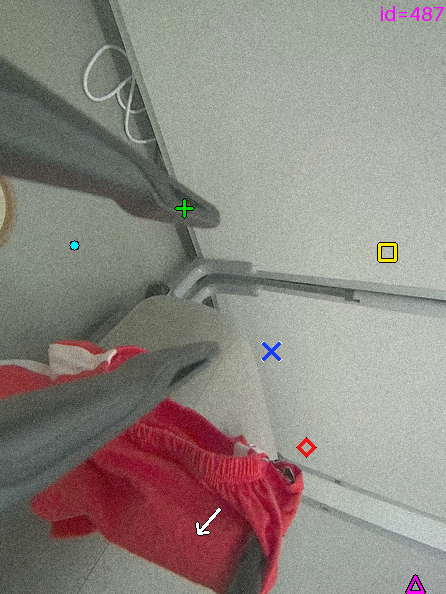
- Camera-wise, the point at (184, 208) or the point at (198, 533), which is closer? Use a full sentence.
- Comparing how far the point at (184, 208) and the point at (198, 533) are from the camera, the nearer is the point at (184, 208).
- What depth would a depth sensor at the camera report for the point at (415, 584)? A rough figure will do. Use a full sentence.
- In this image, the depth of the point at (415, 584) is roughly 0.98 m.
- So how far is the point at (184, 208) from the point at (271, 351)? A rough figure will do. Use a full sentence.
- Between the point at (184, 208) and the point at (271, 351), the distance is 0.95 m.
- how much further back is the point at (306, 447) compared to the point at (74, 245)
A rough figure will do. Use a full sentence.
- Taking the point at (74, 245) as the reference, the point at (306, 447) is farther away by 0.69 m.
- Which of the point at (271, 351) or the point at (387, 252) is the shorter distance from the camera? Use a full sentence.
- When the point at (271, 351) and the point at (387, 252) are compared by distance to the camera, the closer is the point at (387, 252).
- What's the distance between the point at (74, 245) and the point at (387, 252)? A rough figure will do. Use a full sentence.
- Taking depth into account, the point at (74, 245) and the point at (387, 252) are 0.64 m apart.
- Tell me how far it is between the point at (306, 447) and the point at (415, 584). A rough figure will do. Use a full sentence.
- As the crow flies, the point at (306, 447) to the point at (415, 584) is 0.56 m.
